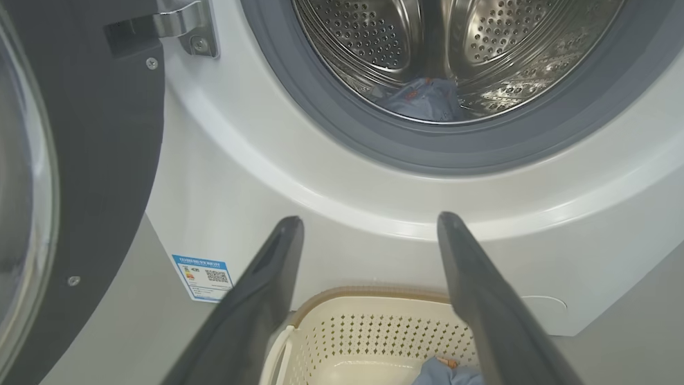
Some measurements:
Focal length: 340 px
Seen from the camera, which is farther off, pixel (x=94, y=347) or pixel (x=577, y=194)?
pixel (x=94, y=347)
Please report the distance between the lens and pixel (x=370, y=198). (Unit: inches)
about 14.1 in
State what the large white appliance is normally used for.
washing clothes
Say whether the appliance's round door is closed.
no
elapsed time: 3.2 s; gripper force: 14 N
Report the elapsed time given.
3.2 s
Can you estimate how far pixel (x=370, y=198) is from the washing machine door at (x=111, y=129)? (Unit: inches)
about 8.9 in
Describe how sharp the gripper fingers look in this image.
slightly blurry
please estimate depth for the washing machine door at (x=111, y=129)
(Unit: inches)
about 8.3 in
